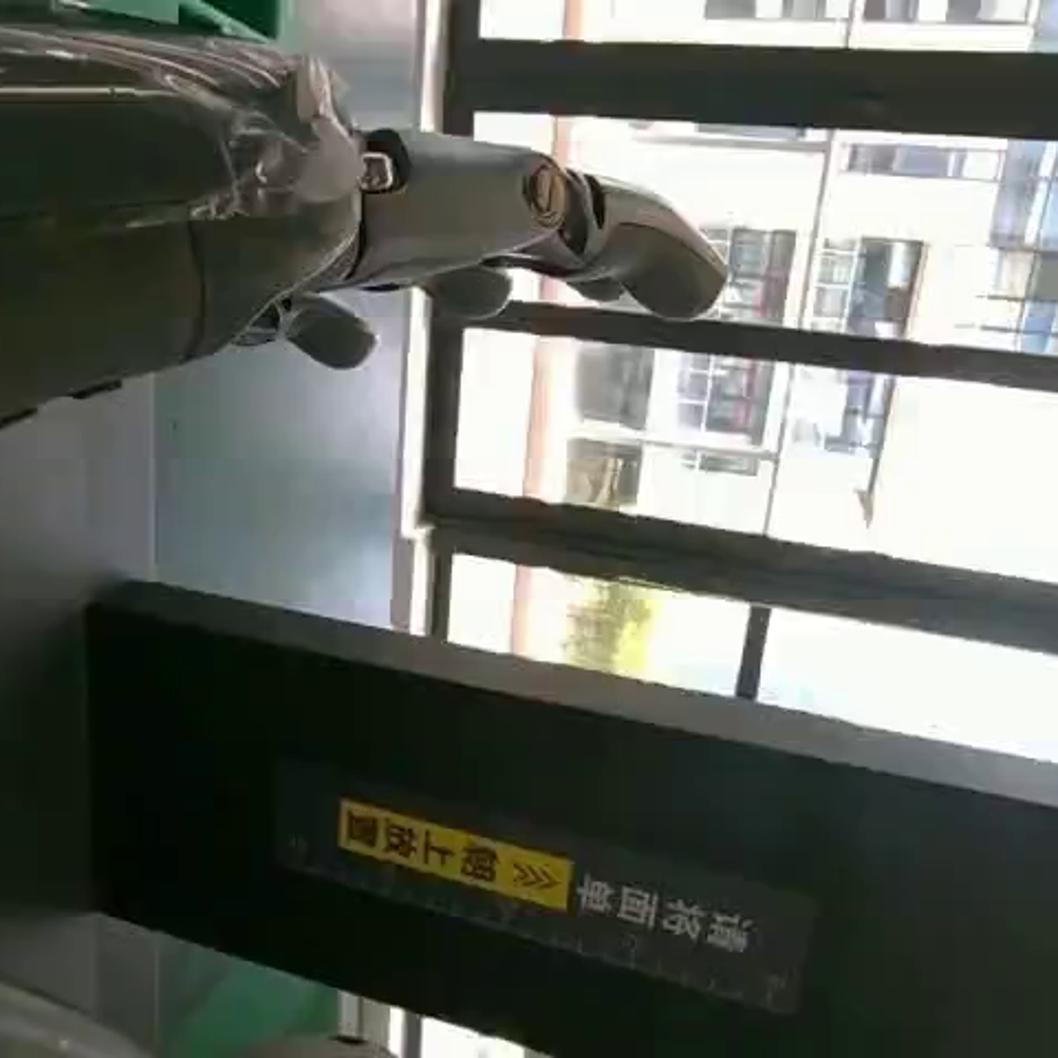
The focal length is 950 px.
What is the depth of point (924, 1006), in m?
0.289
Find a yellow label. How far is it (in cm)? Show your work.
Pixel: (384, 836)
Opposite edges: (341, 823), (570, 887)
Apparent size = sqrt((570 - 341)^2 + (887 - 823)^2) = 238 px
Actual size: about 8.8 cm
Depth = focal length * actual size / apparent size = 950 * 8.8 / 238 = 35.1 cm
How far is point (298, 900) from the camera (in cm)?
36.5
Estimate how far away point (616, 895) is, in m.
0.319
